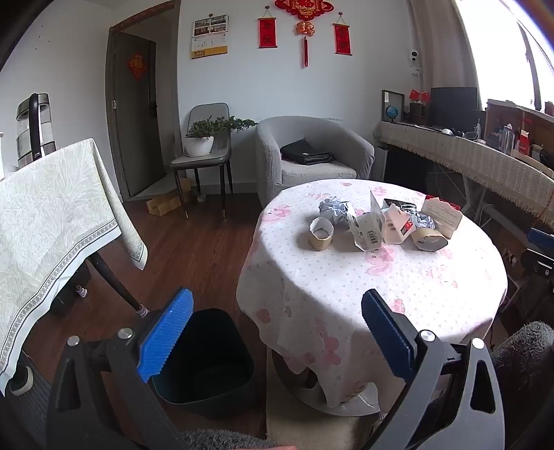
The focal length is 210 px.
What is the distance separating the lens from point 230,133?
1.521m

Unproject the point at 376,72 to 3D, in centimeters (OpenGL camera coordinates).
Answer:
(88.0, 135.9, -131.1)

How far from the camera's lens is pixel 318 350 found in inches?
9.02

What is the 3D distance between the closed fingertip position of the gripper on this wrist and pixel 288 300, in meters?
0.118

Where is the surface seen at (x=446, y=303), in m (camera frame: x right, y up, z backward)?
(0.203, -0.087, -0.179)

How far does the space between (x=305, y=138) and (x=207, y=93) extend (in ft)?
2.963

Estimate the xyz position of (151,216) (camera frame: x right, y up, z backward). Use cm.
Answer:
(-104.0, 10.8, -157.3)

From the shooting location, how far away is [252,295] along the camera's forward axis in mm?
328

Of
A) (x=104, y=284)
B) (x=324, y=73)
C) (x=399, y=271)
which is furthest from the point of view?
(x=324, y=73)

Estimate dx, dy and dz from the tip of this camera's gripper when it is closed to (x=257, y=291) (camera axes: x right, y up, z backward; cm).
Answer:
(-2.7, -6.1, -18.9)

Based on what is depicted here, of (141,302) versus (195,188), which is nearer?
(141,302)

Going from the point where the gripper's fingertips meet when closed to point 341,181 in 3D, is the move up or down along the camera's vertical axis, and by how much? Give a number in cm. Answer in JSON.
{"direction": "up", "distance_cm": 16.1}

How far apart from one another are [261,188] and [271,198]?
5.99 inches

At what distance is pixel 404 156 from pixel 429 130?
1.695ft

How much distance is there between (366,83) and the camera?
1381mm

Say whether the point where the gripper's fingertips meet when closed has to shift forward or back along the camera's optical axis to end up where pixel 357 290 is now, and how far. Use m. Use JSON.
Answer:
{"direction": "forward", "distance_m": 0.085}

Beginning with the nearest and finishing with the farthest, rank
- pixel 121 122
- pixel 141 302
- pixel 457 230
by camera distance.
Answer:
pixel 457 230 → pixel 141 302 → pixel 121 122

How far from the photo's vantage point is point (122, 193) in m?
1.899

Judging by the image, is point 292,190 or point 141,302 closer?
point 292,190

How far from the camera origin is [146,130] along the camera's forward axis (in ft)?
6.893

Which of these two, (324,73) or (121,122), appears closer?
(324,73)

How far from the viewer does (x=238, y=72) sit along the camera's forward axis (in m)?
1.360

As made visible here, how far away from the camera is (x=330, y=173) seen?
119.4 cm

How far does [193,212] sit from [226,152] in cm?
53.7

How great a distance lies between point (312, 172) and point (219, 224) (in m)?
0.698

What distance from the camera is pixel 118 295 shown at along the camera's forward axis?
32.26 inches

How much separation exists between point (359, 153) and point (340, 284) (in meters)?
1.185
